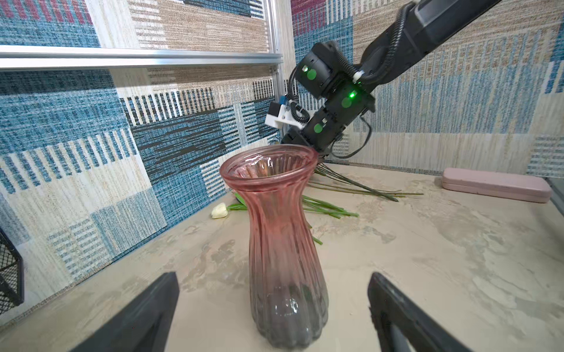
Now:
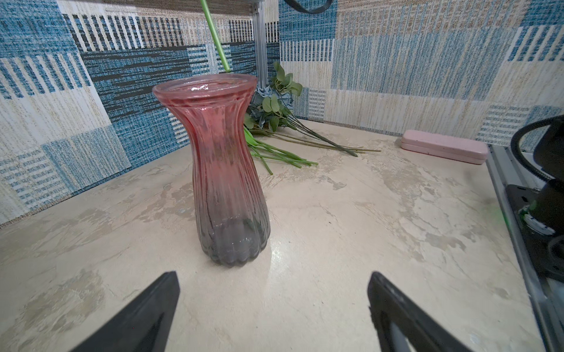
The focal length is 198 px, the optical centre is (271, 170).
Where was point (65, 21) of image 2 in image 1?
[121, 104]
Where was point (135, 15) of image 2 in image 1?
[176, 90]
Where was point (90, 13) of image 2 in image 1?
[141, 94]
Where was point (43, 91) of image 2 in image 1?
[98, 165]
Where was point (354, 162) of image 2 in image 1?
[397, 208]
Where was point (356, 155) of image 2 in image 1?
[396, 200]
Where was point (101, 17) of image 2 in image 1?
[149, 95]
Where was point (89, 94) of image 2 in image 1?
[135, 162]
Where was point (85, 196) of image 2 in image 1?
[126, 261]
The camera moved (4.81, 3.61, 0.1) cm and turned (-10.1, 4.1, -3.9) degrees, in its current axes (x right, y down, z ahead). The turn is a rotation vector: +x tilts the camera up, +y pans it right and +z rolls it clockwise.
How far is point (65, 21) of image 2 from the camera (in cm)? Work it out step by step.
Same point in image 1: (121, 104)
Lens distortion: small, but non-square pixels can throw off triangulation
Estimated depth ≈ 38.6 cm
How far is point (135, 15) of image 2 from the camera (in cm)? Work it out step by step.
Same point in image 1: (176, 90)
Lens distortion: small, but non-square pixels can throw off triangulation
Estimated depth ≈ 46.8 cm
